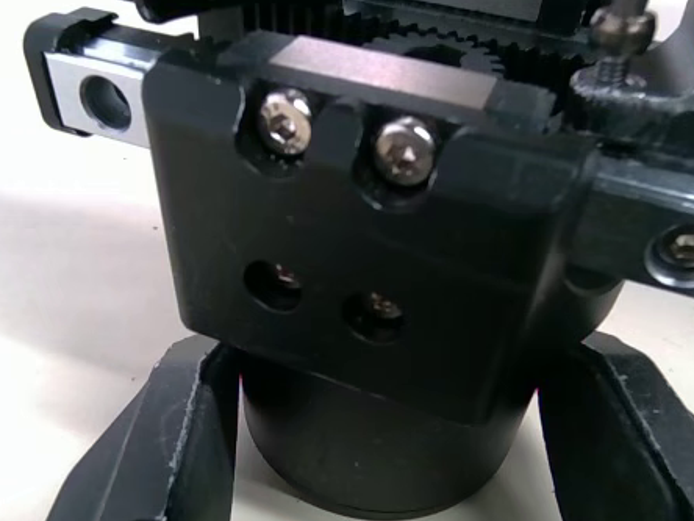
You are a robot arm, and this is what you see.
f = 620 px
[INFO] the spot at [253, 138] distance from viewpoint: 5.5 centimetres
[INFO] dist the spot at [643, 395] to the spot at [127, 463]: 5.5 centimetres
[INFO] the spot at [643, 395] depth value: 6.7 centimetres
